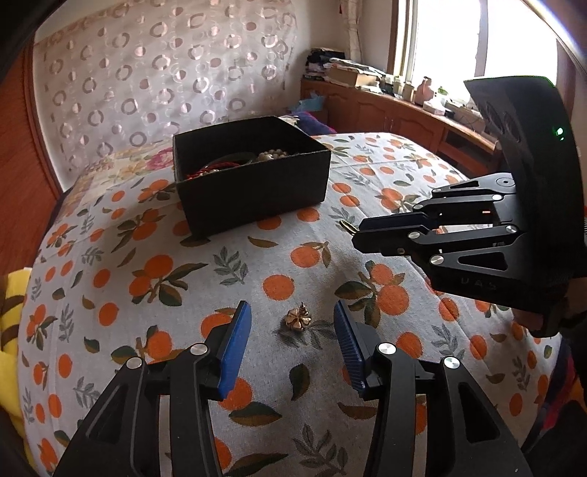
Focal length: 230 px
In camera coordinates, the black box at [253, 191] has a depth of 16.9 cm.
The depth of the wooden cabinet at [404, 114] is 110.8 cm.
Point [363, 389] sits 6.0 cm from the camera.
From the look of it, the gold flower earring at [297, 324] is 12.9 cm from the camera.
